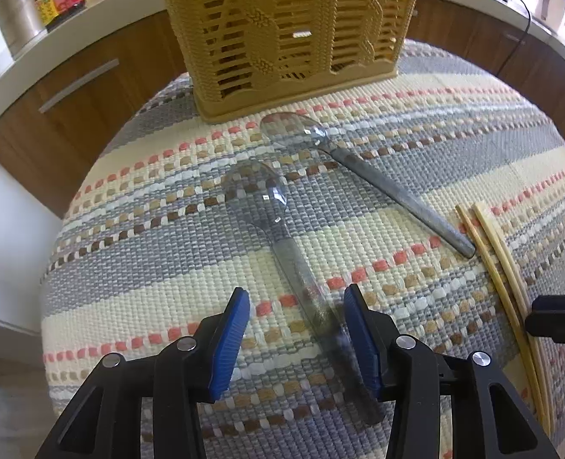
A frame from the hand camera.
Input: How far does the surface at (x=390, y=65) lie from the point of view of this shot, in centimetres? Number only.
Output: 18.8
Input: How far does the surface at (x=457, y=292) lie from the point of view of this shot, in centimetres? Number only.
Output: 12.1
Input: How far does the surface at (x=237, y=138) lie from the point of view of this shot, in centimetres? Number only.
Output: 17.5
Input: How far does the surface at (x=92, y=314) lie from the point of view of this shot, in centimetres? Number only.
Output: 12.8
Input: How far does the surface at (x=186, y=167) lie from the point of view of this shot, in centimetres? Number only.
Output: 16.7
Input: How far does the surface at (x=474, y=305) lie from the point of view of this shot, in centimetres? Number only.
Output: 11.6
